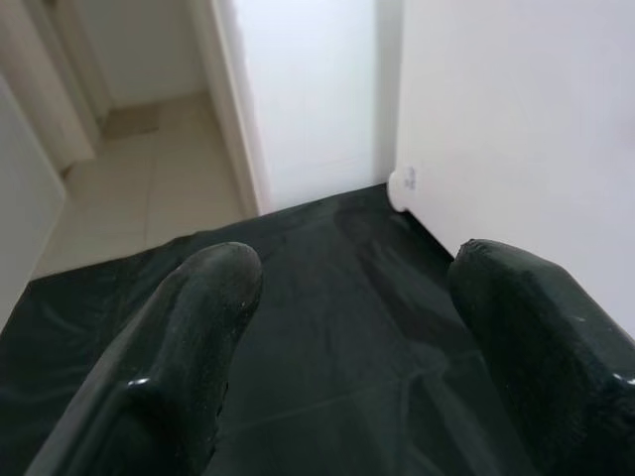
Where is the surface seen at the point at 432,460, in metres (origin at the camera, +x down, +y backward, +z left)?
(0.144, -0.259, -0.070)

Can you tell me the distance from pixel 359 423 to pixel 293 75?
0.422 m

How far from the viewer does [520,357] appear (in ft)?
0.236

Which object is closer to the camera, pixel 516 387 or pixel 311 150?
pixel 516 387

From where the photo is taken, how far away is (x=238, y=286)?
0.083 m

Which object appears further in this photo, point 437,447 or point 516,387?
point 437,447

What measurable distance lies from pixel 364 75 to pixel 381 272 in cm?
28.8

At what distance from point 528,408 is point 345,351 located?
279 mm

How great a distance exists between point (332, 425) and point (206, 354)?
0.819ft

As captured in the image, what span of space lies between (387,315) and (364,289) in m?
0.044

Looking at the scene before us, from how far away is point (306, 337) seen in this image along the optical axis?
35.7cm

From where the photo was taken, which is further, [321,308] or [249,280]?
[321,308]

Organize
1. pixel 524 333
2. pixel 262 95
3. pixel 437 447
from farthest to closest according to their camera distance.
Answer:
pixel 262 95 > pixel 437 447 > pixel 524 333

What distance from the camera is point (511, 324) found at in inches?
2.92

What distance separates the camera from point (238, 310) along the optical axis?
82 millimetres

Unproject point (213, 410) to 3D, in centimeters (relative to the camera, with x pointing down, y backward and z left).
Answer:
(3.1, -7.1, 1.9)

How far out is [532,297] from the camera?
68mm

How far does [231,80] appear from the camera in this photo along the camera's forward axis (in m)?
0.507

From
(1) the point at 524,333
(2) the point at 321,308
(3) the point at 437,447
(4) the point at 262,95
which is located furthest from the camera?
(4) the point at 262,95

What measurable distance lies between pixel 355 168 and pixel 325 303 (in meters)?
0.279

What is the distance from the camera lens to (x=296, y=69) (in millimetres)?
523

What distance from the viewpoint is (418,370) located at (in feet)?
1.038

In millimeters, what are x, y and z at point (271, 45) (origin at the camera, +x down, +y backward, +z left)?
(-237, -500, 65)
